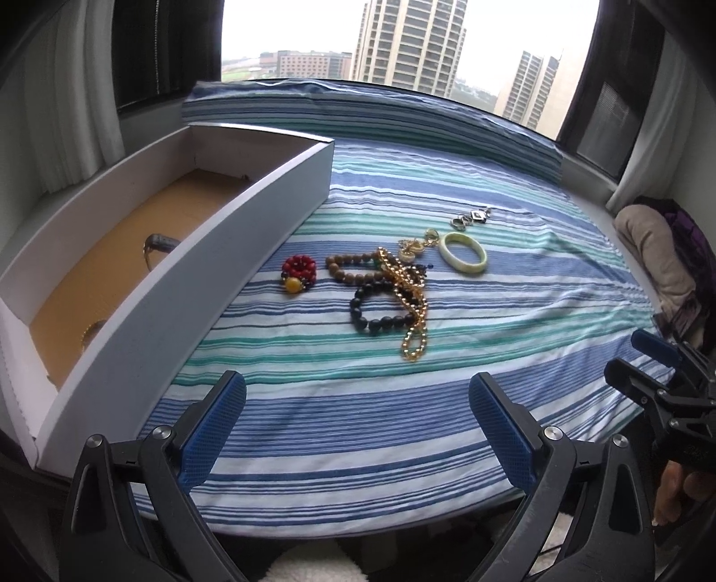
* **depth at the striped cloth at pixel [403, 403]:** 237 millimetres
* **the charm at pixel [470, 219] distance from viewpoint:** 449 millimetres
* **less depth (the long white box at pixel [251, 233] vs pixel [301, 208]):** The long white box at pixel [251, 233]
* **estimated depth of pixel [231, 381]:** 97 millimetres
* **pixel [443, 189] camera distance:** 510 millimetres
* **camera-nearest of pixel [243, 154] and pixel [350, 465]:** Pixel [350, 465]
* **viewer distance to pixel [181, 156]:** 400 millimetres
